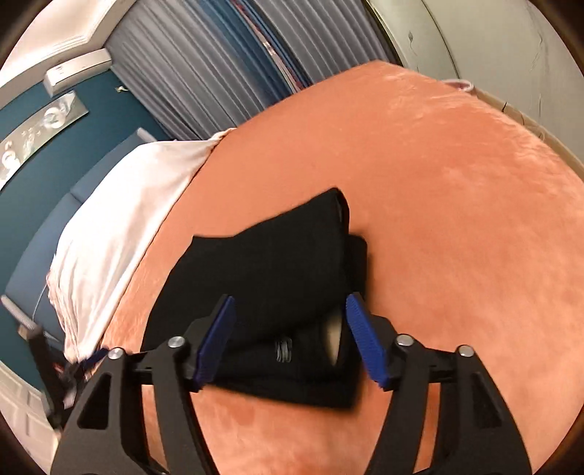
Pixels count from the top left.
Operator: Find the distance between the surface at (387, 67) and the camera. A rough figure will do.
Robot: Roughly 81 centimeters
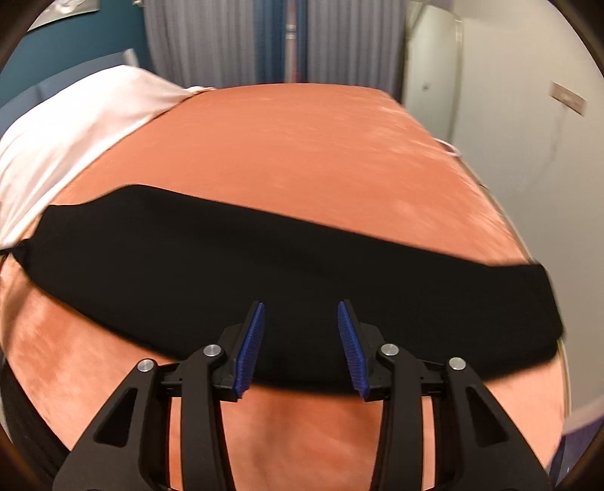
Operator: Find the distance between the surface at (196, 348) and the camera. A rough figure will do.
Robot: Roughly 18 centimeters
